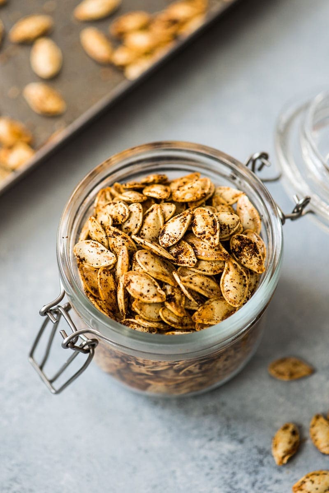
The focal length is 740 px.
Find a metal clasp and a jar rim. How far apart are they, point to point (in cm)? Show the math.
Metal clasp: at (66, 343), depth ≈ 27.4 cm
Jar rim: at (159, 340), depth ≈ 26.1 cm
Offset across the image ≈ 3.5 cm
Depth offset = 27.4 - 26.1 = 1.3 cm
Total distance = √(offset across the image² + depth offset²) = √(3.5² + 1.3²) = 3.7 cm
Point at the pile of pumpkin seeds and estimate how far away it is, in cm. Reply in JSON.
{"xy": [170, 252], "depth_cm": 27.9}
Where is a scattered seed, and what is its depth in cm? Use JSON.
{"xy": [289, 368], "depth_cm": 33.9}
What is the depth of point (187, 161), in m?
0.315
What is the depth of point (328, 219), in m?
0.342
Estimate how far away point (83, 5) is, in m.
0.415
